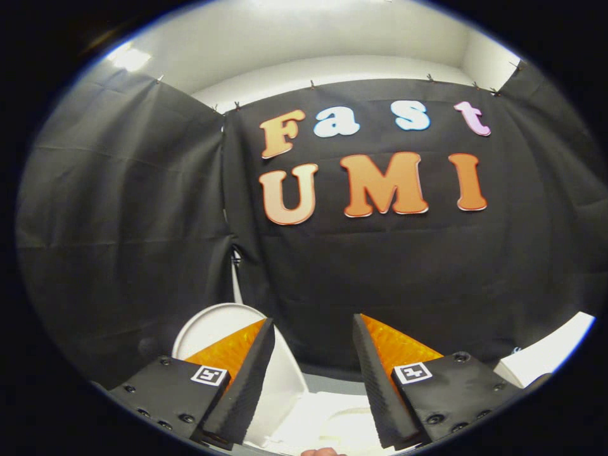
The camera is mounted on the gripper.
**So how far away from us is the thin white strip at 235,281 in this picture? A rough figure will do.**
roughly 125 centimetres

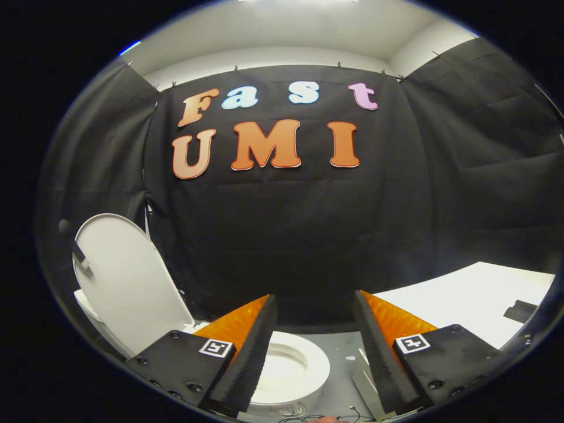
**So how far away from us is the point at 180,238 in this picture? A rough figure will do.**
roughly 124 centimetres

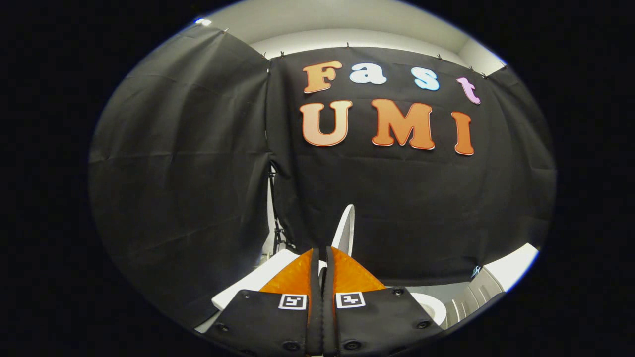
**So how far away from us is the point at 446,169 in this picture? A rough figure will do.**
roughly 79 centimetres

